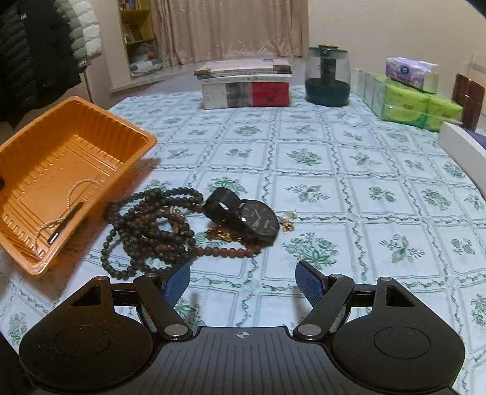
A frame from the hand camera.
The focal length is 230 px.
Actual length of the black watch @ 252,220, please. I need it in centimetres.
around 7.4 cm
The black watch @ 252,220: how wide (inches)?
around 1.4 in
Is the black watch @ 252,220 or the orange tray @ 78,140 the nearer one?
the black watch
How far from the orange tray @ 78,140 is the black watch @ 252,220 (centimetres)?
around 35.0 cm
